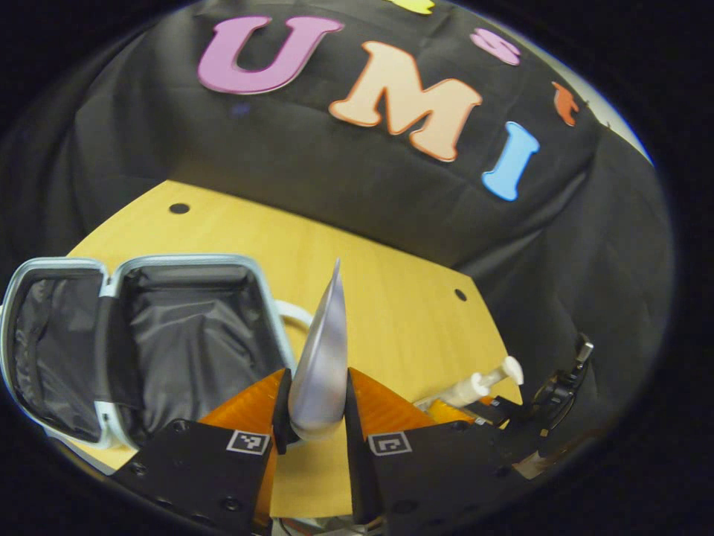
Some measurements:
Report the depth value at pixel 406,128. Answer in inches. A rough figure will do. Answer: Looks like 18 inches.
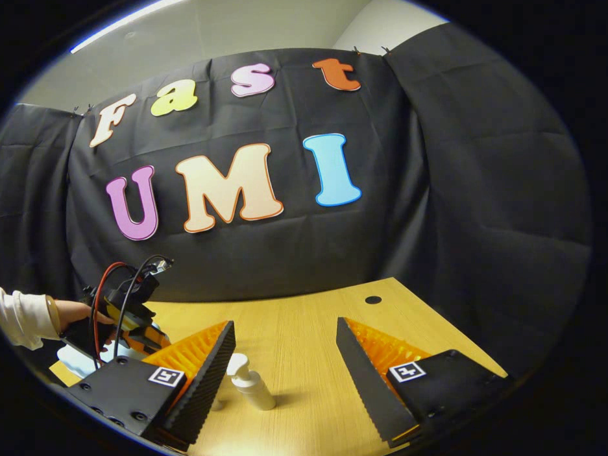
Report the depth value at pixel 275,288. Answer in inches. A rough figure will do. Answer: Looks like 28 inches.
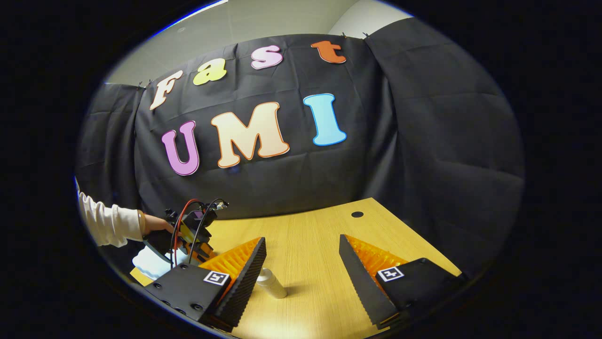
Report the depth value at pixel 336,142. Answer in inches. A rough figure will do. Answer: Looks like 27 inches.
